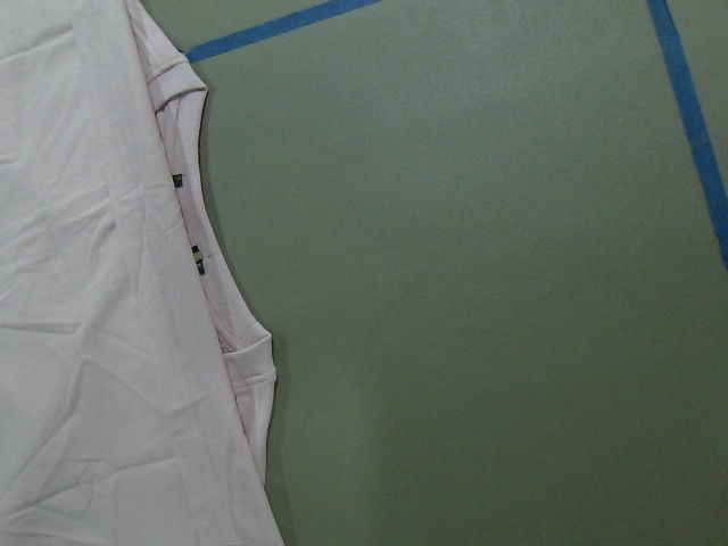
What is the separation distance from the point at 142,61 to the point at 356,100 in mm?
134

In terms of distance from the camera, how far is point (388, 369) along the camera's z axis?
0.281 m

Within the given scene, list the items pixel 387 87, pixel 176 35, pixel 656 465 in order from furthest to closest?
pixel 176 35
pixel 387 87
pixel 656 465

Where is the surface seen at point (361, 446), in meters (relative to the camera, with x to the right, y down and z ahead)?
(-0.002, 0.093, 0.280)

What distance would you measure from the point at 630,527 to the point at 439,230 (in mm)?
173

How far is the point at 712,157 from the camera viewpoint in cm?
25.9

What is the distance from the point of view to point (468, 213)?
10.99 inches

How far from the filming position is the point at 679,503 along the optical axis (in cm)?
25.0

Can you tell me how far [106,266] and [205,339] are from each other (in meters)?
0.079

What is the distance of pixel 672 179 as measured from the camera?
26.1 cm

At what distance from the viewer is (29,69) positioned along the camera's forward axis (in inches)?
13.20

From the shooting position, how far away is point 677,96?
26.4cm

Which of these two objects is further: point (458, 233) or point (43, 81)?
point (43, 81)

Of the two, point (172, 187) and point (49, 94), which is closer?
point (172, 187)

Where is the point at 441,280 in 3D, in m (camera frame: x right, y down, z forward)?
(0.041, 0.005, 0.279)

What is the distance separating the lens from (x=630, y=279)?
10.30 inches

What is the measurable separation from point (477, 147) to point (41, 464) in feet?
1.021

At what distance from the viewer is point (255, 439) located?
289 mm

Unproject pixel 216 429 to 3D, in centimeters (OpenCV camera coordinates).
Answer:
(-8.2, 8.7, 29.0)

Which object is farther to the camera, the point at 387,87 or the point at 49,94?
the point at 49,94

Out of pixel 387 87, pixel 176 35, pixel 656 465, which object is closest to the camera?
pixel 656 465

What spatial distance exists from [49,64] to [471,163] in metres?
0.271

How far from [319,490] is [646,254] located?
0.685ft
